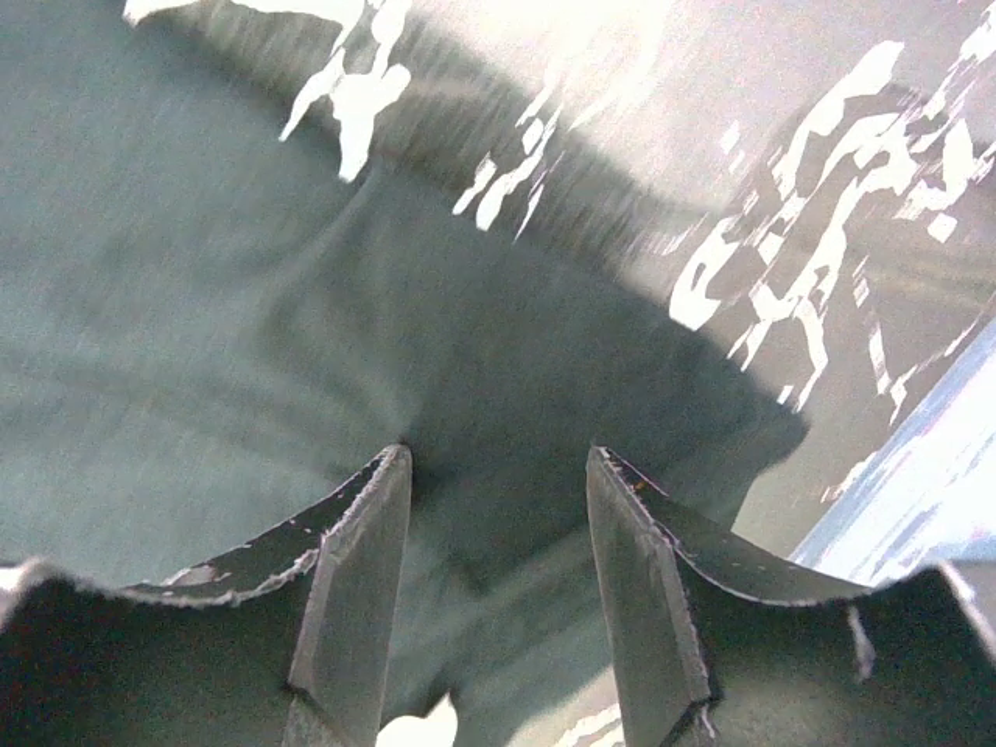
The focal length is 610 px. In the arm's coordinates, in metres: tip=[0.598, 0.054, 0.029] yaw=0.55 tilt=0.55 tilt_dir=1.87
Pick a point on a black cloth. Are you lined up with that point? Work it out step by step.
Black cloth: at (229, 319)
Where the gripper would land: (491, 441)
Gap right in the image ~ -0.060 m
Gap up in the image ~ 0.034 m
Image right, in the arm's axes = (cos(yaw), sin(yaw)) = (cos(0.55), sin(0.55)) = (0.853, 0.523)
Image up, in the arm's axes = (-sin(yaw), cos(yaw)) = (-0.523, 0.853)
Move = gap right * image right + gap up * image up = -0.060 * (0.853, 0.523) + 0.034 * (-0.523, 0.853) = (-0.069, -0.002) m
New position = tip + move = (0.598, 0.054) + (-0.069, -0.002) = (0.529, 0.052) m
Distance to move = sqrt((-0.069)**2 + (-0.002)**2) = 0.069 m
Lined up (within 0.02 m)? 0.069 >= 0.02, so no
